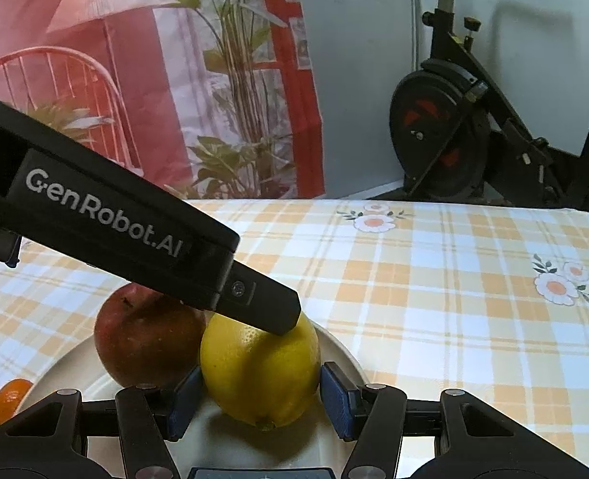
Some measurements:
Verify: pixel column 331, row 364 has smaller depth from the camera than pixel column 291, row 109.
Answer:
Yes.
Which is the more faraway one, pixel column 14, row 38 or pixel column 561, row 375?
Answer:
pixel column 14, row 38
Looking at this photo, what's the depth of pixel column 351, row 347? (in cm)
Answer:
20.1
Pixel column 14, row 38 to pixel column 331, row 364, how far? (in cm)
Answer:
76.1
